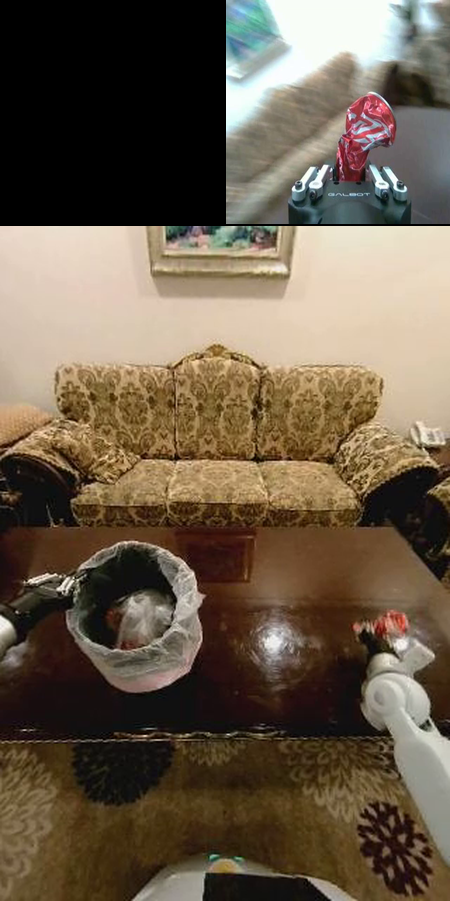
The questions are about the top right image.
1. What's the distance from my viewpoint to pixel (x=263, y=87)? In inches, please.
Approximately 71.2 in
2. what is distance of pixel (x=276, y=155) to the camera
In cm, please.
Approximately 154.0 cm
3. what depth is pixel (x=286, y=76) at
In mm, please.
Approximately 1860 mm
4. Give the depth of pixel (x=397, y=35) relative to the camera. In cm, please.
Approximately 221.0 cm
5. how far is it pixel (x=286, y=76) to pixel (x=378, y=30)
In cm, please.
Approximately 133.1 cm
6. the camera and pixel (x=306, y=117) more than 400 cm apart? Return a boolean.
False
